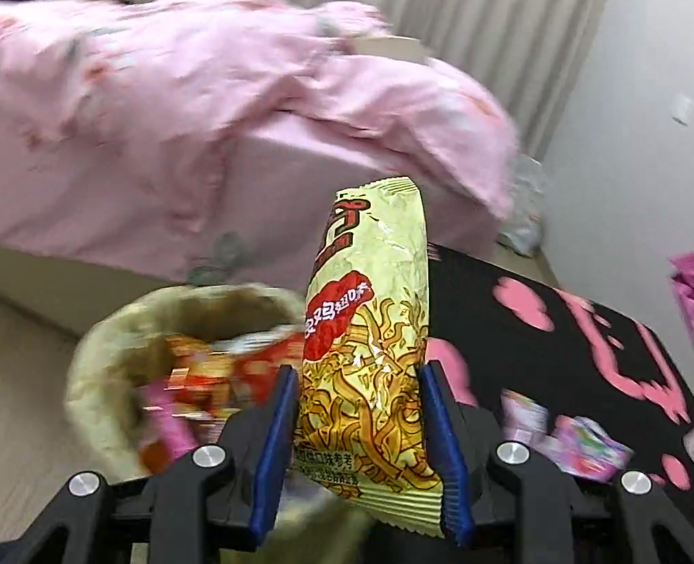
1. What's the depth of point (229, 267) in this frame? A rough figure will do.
That's 63cm.
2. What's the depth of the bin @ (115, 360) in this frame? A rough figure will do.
That's 27cm.
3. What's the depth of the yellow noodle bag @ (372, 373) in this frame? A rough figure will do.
That's 11cm.
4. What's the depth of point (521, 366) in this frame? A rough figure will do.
That's 38cm.
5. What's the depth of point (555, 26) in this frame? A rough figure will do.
That's 176cm.
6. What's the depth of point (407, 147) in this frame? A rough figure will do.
That's 51cm.
